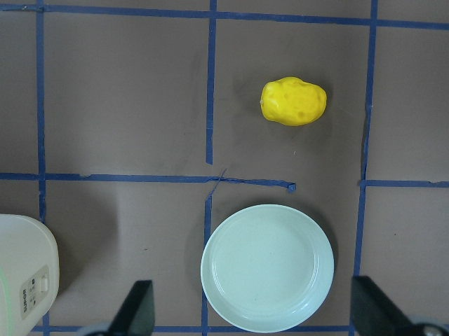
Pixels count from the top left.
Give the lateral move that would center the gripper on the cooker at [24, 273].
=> Probably 249 millimeters to the left.
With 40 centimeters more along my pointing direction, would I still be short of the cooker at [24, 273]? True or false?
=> False
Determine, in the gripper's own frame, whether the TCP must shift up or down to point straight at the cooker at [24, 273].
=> Move down.
